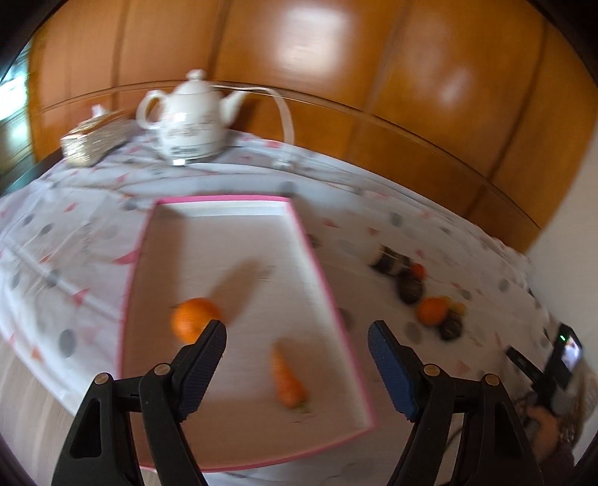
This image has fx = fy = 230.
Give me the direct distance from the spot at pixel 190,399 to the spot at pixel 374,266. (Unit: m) Approximately 0.291 metres
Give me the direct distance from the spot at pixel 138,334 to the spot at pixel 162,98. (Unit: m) Approximately 0.451 metres
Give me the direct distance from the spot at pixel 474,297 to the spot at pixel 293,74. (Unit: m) Approximately 0.596 metres
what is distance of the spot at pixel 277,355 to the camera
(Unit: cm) Approximately 19.0 centimetres
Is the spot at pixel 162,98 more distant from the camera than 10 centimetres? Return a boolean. True
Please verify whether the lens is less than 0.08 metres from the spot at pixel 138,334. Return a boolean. False
